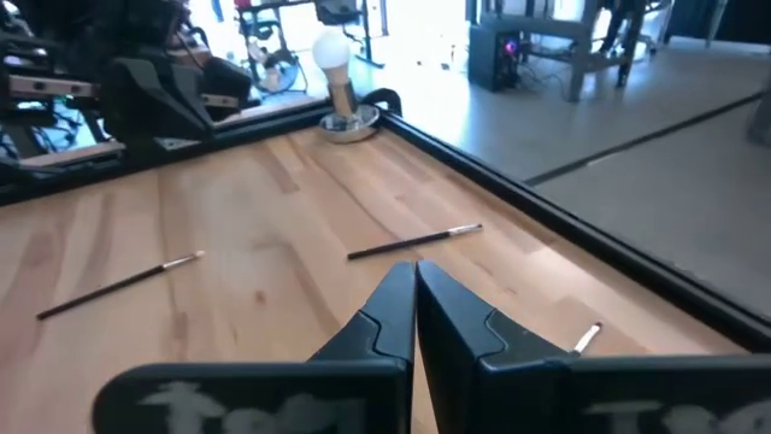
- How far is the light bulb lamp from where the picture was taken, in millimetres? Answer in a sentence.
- The scene depth at the light bulb lamp is 619 millimetres.
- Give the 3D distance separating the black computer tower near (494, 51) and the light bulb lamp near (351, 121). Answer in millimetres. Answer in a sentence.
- The actual distance between the black computer tower near (494, 51) and the light bulb lamp near (351, 121) is close to 3005 millimetres.
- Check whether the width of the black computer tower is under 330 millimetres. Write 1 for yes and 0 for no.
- 0
